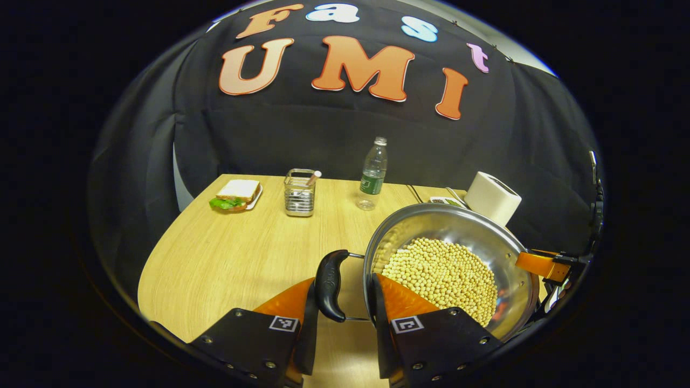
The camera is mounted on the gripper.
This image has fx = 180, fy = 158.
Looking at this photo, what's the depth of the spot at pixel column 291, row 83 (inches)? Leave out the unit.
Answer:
18.1
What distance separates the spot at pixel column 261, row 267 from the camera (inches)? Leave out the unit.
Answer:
9.9
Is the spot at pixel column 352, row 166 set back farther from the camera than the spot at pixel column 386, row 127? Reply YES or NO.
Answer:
YES
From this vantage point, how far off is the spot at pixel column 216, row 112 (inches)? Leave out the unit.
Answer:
17.8
